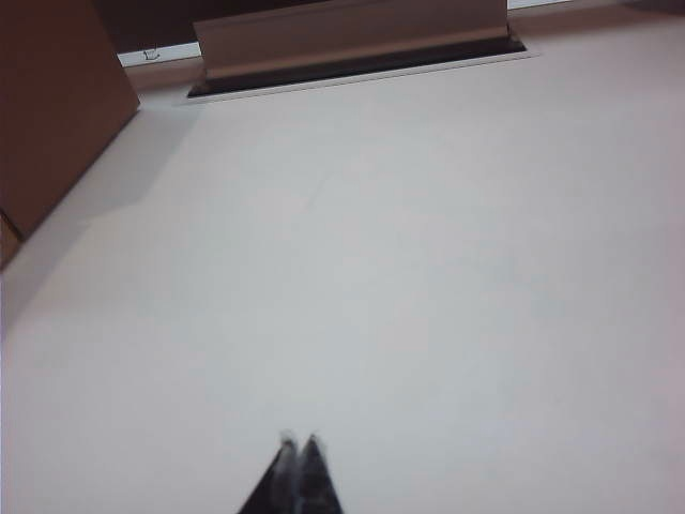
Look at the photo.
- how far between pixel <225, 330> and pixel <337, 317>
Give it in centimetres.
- 6.4 cm.
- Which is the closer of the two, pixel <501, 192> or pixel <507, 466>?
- Pixel <507, 466>.
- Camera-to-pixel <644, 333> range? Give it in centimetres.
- 23.3 cm.
